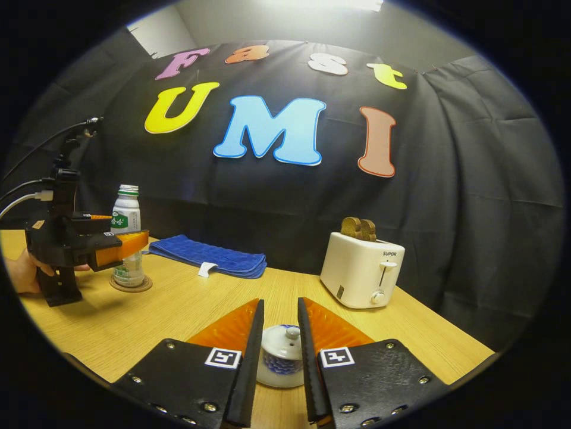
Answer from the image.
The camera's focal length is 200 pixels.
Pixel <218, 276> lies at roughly 44.0 cm from the camera.
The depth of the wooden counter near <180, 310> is 23.8 cm.
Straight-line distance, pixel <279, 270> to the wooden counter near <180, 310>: 37.8 cm.
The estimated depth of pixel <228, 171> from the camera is 57.7 cm.
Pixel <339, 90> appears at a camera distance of 57.7 cm.
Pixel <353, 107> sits 57.4 cm from the camera.
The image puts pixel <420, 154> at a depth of 55.8 cm.
